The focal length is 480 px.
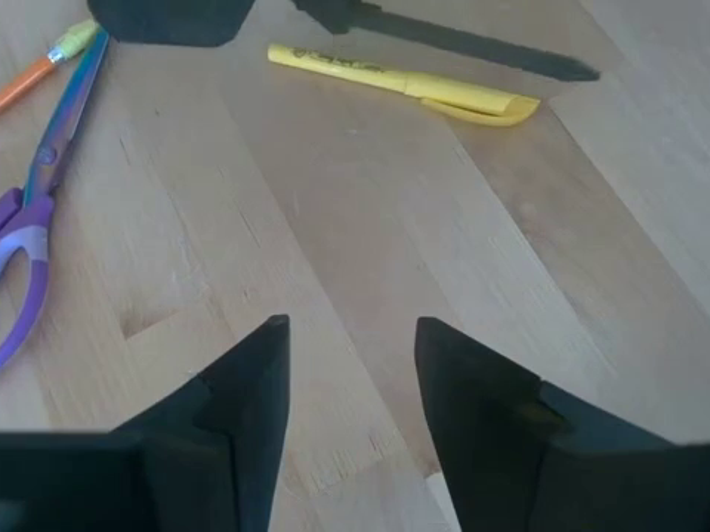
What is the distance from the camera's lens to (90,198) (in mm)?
234

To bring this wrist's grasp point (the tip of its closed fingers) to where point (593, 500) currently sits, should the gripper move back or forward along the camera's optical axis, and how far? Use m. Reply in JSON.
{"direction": "back", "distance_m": 0.060}

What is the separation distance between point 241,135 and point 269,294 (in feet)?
0.28

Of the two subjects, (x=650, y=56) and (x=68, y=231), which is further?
(x=650, y=56)

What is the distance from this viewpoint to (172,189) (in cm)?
23.5

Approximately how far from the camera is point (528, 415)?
66 millimetres

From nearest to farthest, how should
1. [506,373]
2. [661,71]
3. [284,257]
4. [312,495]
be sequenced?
[506,373]
[312,495]
[284,257]
[661,71]

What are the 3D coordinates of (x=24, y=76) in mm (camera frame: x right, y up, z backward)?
(-183, 105, -246)

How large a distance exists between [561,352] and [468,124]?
116mm

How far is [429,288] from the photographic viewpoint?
0.22 m

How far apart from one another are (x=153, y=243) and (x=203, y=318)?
0.153ft

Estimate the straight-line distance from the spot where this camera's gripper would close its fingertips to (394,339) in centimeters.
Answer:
11.1

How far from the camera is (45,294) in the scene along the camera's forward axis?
217 millimetres

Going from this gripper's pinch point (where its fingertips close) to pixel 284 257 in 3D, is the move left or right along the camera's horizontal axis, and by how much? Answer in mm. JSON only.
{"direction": "left", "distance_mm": 33}

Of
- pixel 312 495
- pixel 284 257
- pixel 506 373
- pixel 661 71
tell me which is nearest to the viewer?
pixel 506 373

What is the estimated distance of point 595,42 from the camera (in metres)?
0.26

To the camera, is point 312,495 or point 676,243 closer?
point 312,495

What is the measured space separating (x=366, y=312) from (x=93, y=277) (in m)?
0.13

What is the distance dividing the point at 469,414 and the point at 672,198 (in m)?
0.21

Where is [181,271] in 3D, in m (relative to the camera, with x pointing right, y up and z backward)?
(-0.084, -0.002, -0.225)

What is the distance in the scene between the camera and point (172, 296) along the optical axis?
222 millimetres

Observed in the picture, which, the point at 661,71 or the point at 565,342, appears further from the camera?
the point at 661,71

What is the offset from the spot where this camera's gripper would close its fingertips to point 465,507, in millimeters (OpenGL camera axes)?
(18, -22, 29)

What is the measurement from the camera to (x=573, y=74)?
9.86 inches

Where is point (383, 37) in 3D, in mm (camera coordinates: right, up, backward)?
(15, 122, -256)

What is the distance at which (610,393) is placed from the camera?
0.699 feet

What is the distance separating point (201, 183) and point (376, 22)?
5.03 inches
